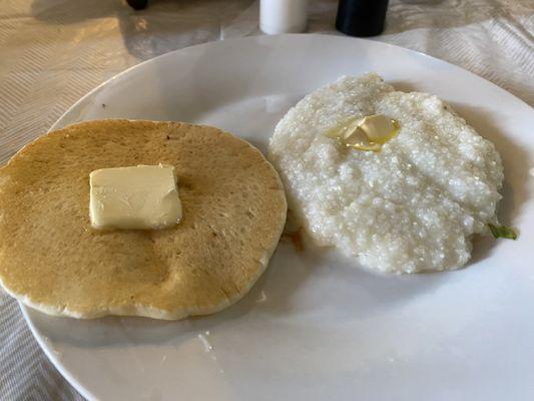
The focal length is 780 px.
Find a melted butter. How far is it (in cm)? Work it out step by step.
Pixel: (365, 132)
Endpoints: (325, 134), (400, 128)
Apparent size = sqrt((400 - 325)^2 + (134 - 128)^2) = 75 px
Real size: about 3.2 cm
Depth = focal length * real size / apparent size = 780 * 3.2 / 75 = 33.3 cm
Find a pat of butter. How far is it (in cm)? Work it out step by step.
Pixel: (134, 197)
Endpoints: (90, 198), (178, 196)
Apparent size = sqrt((178 - 90)^2 + (198 - 196)^2) = 88 px
Real size: about 3.3 cm
Depth = focal length * real size / apparent size = 780 * 3.3 / 88 = 29.2 cm
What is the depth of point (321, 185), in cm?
31.8
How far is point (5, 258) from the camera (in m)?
0.281
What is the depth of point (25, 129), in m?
0.354
